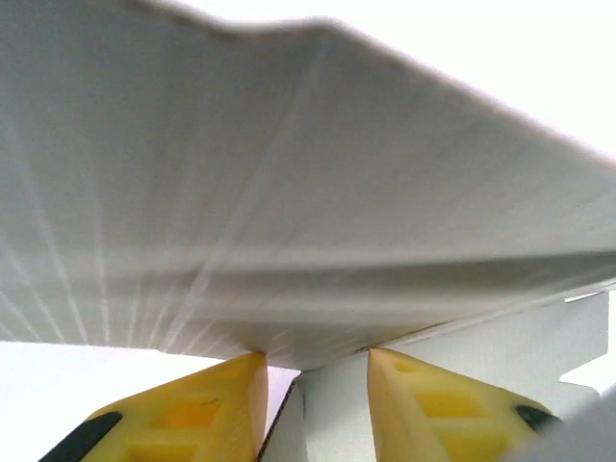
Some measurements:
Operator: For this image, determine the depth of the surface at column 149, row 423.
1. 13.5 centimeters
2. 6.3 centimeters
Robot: 2
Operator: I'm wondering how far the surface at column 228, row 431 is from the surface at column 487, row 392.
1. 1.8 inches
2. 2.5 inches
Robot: 1
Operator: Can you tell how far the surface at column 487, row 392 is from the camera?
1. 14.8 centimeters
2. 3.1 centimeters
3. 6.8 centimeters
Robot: 3
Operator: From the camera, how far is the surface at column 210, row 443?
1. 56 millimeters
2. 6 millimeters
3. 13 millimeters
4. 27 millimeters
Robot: 1
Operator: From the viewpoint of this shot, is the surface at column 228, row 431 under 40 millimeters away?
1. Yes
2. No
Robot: 2
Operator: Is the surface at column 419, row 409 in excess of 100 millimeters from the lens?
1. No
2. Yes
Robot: 1
